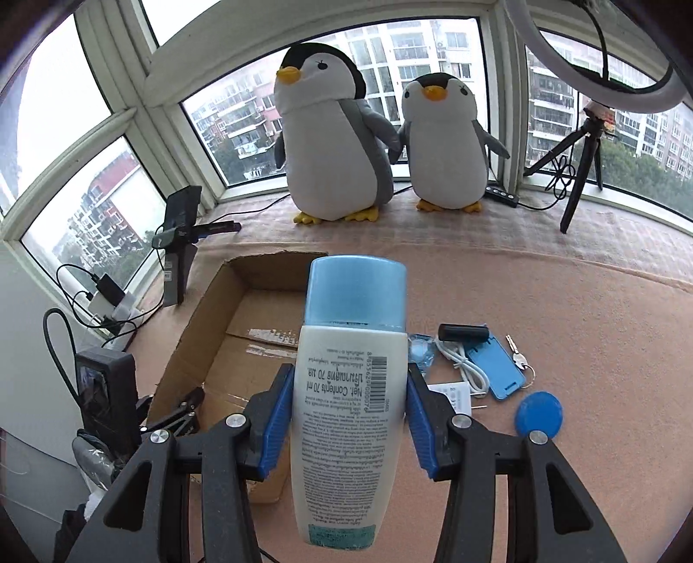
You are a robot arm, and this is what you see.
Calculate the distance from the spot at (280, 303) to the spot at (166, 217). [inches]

12.6 inches

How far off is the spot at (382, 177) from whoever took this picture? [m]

0.378 meters

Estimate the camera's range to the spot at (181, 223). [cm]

39.3 centimeters

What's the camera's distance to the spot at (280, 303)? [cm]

34.5 centimeters

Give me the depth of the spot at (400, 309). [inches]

4.2 inches

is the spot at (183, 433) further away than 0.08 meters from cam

yes

